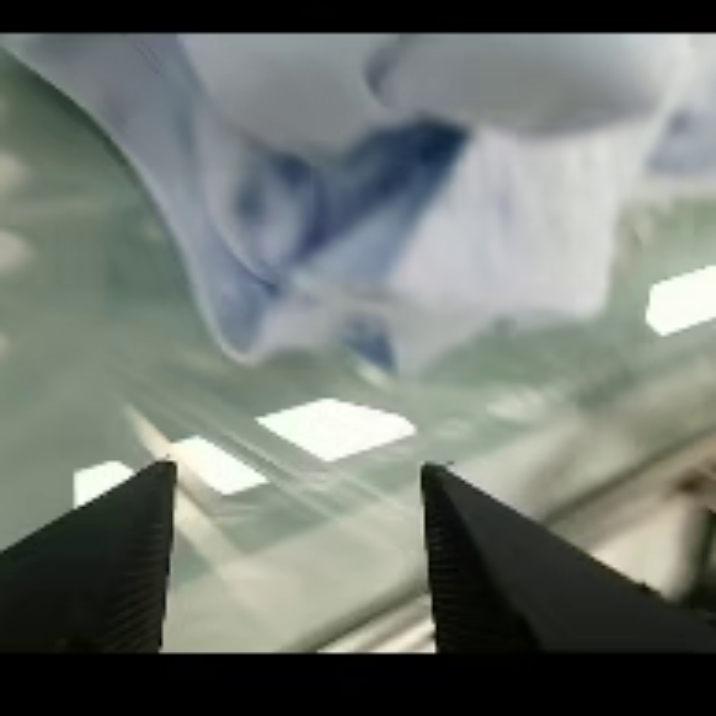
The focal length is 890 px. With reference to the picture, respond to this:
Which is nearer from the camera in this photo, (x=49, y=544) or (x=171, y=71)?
(x=49, y=544)

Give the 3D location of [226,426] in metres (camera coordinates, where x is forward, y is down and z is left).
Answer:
(0.280, 0.022, 0.042)

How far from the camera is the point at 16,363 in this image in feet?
0.741

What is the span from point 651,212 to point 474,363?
0.130 meters

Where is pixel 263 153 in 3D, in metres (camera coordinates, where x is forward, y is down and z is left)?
(0.262, -0.061, 0.028)

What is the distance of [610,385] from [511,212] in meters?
0.132

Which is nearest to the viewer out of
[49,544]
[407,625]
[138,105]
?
[49,544]

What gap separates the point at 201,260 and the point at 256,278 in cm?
2.2

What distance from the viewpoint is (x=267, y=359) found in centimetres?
28.4

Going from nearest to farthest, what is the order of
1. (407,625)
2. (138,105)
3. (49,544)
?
1. (49,544)
2. (138,105)
3. (407,625)

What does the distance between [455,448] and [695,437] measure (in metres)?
0.217

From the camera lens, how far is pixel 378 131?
0.291m

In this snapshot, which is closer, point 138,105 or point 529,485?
point 138,105

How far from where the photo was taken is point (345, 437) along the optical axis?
319 mm

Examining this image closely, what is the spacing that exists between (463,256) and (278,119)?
0.334 feet

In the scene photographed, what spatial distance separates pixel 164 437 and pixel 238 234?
0.065 m

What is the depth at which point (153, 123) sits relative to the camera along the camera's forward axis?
0.769 ft

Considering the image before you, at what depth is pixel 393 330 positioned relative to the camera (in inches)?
12.64

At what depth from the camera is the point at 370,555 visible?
1.143 ft

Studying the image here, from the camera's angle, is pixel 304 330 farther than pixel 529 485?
No

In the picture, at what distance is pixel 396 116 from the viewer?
0.969 feet

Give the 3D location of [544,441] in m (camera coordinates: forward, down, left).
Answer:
(0.413, 0.038, -0.085)

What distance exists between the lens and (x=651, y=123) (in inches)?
15.81
